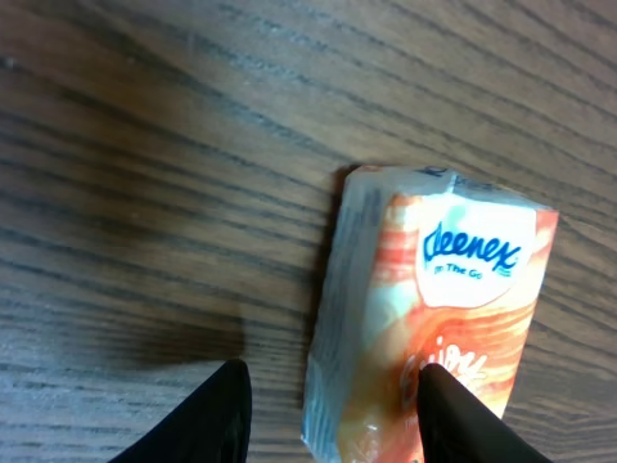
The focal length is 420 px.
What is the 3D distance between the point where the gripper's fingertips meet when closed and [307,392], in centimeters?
2.0

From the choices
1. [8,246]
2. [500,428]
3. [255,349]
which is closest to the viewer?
[500,428]

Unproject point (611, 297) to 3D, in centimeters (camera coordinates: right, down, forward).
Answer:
(11.8, 2.6, 15.4)

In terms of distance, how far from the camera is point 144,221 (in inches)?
3.58

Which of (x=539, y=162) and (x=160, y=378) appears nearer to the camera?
(x=160, y=378)

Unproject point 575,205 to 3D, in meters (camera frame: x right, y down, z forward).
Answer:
(0.090, -0.009, 0.133)

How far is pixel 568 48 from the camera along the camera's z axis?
0.376 feet

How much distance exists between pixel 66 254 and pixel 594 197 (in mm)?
155

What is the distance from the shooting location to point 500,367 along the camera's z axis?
0.096 meters

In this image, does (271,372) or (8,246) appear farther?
(271,372)

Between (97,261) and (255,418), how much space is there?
0.058m

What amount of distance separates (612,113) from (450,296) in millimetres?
96

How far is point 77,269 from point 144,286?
1.3 centimetres

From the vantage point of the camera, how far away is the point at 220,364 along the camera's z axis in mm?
106

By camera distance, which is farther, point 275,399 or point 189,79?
point 275,399

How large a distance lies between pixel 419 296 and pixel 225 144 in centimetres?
5.2

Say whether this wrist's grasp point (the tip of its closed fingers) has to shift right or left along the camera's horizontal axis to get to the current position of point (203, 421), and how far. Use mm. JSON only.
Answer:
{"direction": "left", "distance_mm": 23}

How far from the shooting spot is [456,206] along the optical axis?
0.264 ft

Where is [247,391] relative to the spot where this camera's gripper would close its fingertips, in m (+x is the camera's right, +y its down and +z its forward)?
(-0.020, 0.001, -0.002)

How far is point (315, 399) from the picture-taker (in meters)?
0.105

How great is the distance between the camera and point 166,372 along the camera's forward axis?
0.102 m

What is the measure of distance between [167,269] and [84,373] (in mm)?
30

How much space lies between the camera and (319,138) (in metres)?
0.098

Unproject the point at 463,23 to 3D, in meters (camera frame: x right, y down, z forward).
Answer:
(0.039, -0.053, 0.102)

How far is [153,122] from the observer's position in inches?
3.40

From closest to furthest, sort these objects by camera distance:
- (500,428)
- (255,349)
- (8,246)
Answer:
(500,428) → (8,246) → (255,349)

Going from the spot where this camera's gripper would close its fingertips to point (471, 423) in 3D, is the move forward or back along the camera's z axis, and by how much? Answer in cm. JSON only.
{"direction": "back", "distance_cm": 3.2}
